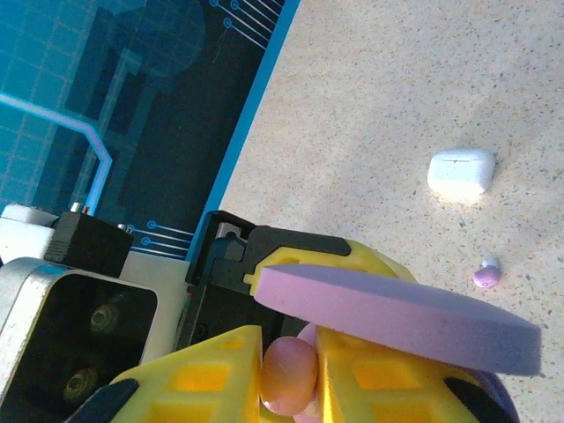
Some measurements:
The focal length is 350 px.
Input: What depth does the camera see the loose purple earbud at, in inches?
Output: Around 11.6 inches.
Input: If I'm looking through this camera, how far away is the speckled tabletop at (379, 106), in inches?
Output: Around 17.7 inches.
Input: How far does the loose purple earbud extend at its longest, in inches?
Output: Around 1.1 inches.
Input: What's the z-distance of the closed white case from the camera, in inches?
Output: Around 12.8 inches.
